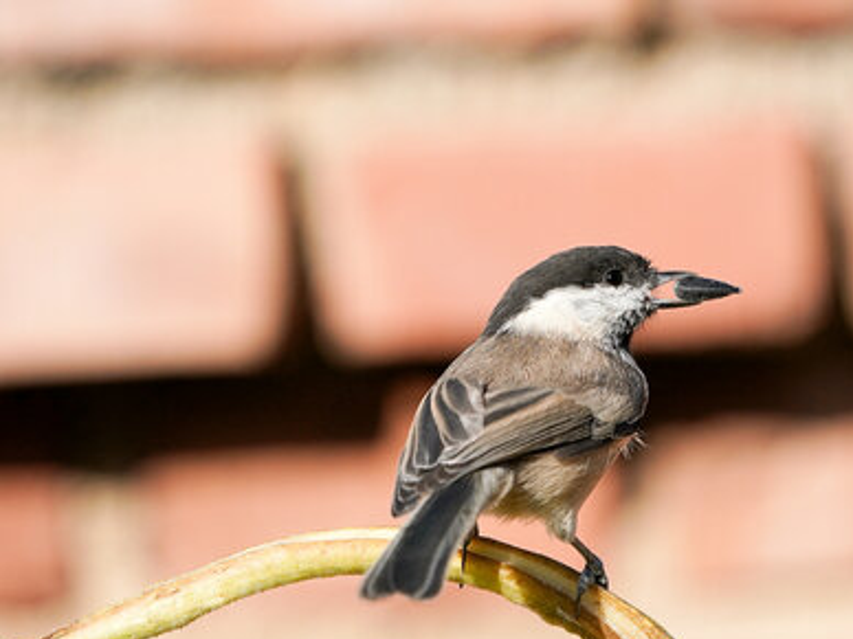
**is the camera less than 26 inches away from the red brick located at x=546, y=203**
no

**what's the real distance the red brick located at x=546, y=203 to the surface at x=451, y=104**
2.3 inches

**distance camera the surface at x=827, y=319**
42.9 inches

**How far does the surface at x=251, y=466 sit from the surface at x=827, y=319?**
9.9 inches

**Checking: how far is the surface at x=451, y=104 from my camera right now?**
42.7 inches

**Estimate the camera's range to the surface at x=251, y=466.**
43.8 inches

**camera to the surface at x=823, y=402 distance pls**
44.0 inches

